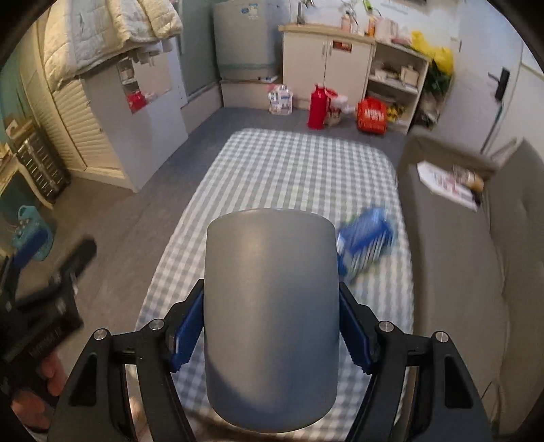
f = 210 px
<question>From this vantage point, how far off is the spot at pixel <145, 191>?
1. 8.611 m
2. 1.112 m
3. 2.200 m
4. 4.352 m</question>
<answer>2</answer>
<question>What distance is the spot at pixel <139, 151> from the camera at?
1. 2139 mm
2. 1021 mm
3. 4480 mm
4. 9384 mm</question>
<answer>2</answer>
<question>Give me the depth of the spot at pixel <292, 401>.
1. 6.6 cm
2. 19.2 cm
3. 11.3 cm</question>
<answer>1</answer>
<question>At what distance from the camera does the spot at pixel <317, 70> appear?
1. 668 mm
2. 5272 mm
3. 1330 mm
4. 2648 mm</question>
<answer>3</answer>
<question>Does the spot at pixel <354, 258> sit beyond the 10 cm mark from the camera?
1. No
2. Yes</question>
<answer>2</answer>
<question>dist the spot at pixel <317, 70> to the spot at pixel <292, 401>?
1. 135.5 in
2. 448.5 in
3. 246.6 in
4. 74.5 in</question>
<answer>4</answer>
